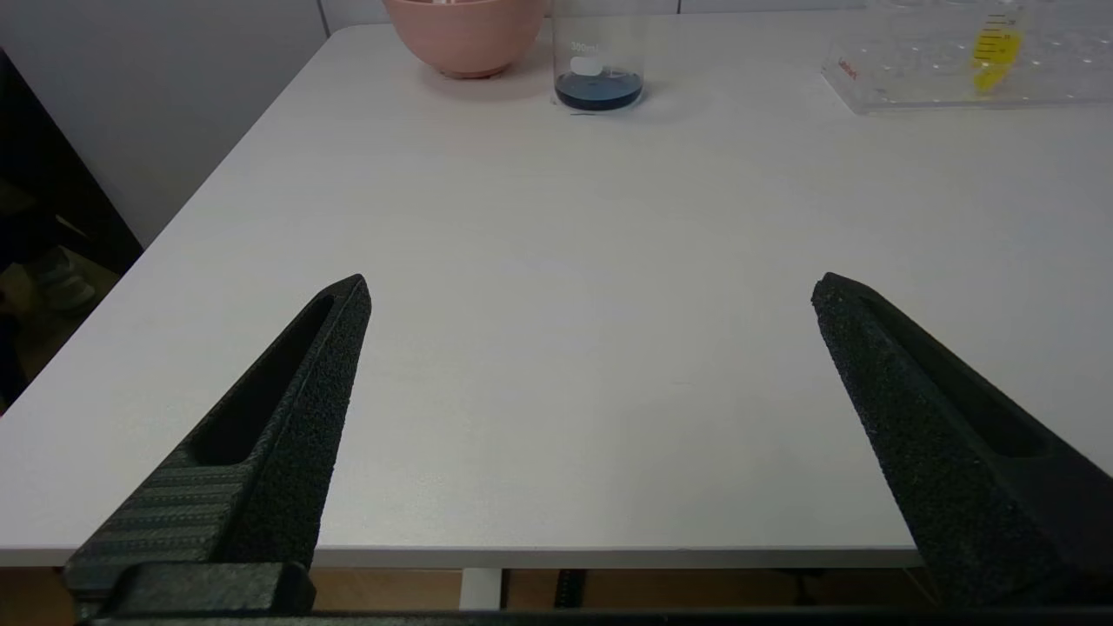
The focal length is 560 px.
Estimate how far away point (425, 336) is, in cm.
28.8
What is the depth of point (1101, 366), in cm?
25.7
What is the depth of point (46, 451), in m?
0.25
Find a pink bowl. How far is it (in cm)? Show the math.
Pixel: (473, 36)
Endpoints: (401, 39), (535, 39)
Size in the image = 535 - 401 = 134 px
Real size ≈ 11.5 cm
Depth = focal length × real size / size in the image = 560 × 11.5 / 134 = 48.1 cm
